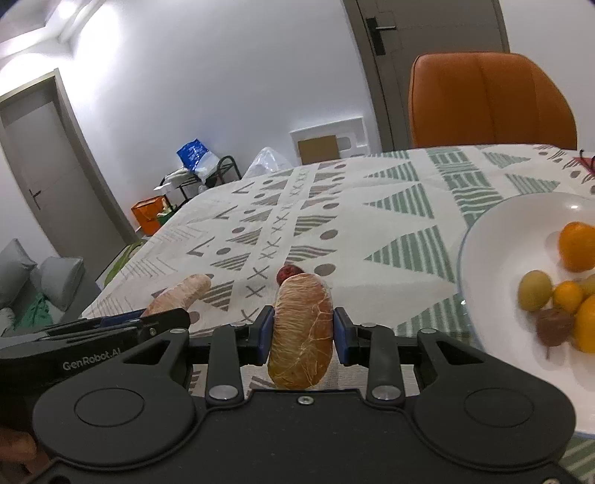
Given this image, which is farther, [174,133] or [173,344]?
[174,133]

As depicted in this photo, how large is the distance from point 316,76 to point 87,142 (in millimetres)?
2192

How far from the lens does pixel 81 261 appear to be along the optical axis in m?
1.167

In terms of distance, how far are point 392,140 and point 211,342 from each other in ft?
5.469

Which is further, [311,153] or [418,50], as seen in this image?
[311,153]

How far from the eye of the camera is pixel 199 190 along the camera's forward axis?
1.857 meters

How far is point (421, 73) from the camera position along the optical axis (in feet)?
1.662

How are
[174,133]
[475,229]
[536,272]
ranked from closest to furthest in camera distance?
[536,272] → [475,229] → [174,133]

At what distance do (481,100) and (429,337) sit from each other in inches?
27.38

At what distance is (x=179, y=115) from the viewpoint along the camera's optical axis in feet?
5.617

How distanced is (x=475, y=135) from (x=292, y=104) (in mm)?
1257

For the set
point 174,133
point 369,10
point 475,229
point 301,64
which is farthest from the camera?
point 174,133

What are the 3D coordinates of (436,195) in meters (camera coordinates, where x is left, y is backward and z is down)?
(-0.145, -0.282, -0.057)

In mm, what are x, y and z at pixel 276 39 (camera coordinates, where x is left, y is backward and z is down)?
(174, -1277, -1198)

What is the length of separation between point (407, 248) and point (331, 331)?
0.139 m

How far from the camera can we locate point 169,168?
2.030 metres

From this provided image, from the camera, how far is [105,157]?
2.079 meters

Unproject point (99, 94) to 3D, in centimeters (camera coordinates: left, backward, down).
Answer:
(183.4, -166.2, -133.9)

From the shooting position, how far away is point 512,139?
51.8cm

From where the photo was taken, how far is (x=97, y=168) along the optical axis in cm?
201.7

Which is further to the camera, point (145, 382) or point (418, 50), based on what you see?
point (418, 50)

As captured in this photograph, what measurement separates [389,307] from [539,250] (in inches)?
5.47

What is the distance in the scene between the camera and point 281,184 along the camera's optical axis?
1.432 feet
